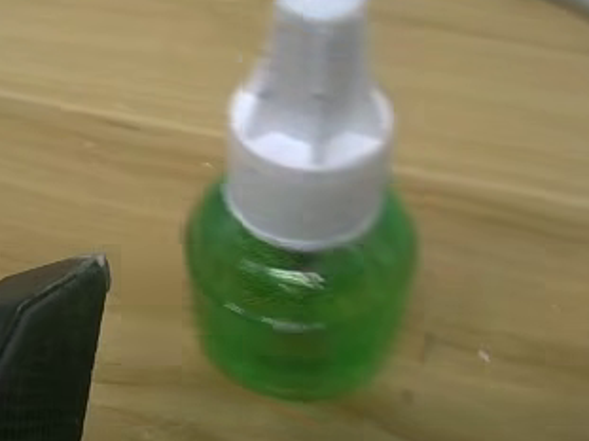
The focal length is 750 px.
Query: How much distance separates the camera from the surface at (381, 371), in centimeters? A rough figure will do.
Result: 14cm.
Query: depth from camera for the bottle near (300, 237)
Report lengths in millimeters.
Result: 117mm.
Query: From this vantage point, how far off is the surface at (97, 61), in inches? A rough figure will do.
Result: 9in.
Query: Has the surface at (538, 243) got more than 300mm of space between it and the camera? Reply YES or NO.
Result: NO.
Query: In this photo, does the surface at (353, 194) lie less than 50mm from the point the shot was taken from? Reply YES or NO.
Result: NO.
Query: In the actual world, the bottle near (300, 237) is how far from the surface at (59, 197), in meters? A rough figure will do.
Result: 0.08m.
